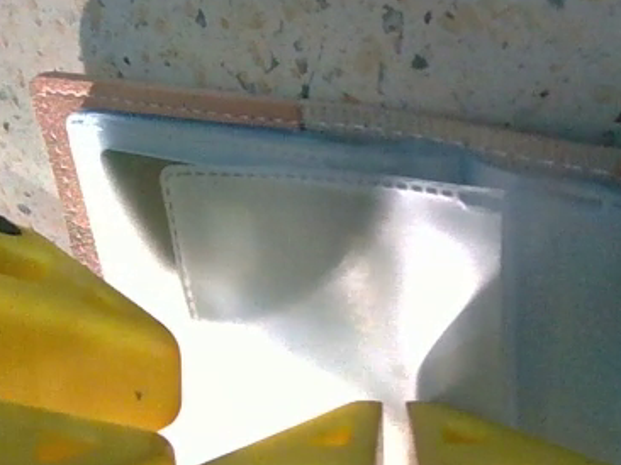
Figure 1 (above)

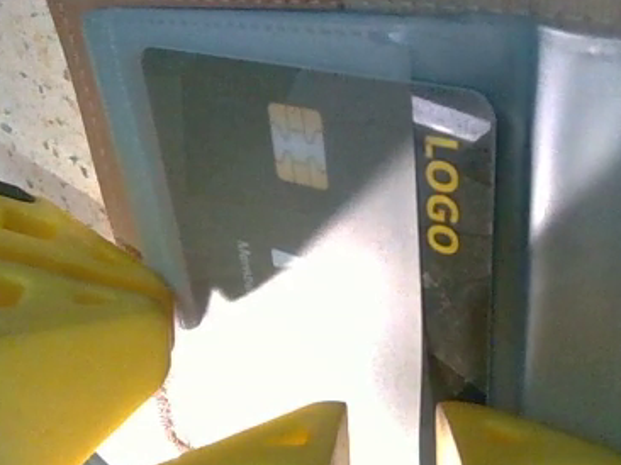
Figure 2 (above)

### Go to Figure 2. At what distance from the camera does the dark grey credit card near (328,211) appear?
9.0 centimetres

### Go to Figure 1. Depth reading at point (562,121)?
7.3 centimetres

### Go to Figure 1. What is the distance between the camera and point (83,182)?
12.2 centimetres

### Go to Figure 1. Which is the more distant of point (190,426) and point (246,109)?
Point (190,426)

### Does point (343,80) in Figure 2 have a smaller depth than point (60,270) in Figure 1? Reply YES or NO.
YES

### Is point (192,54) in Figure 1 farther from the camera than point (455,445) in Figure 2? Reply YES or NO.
YES

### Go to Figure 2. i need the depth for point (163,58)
9.7 centimetres

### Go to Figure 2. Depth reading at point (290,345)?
10.9 centimetres

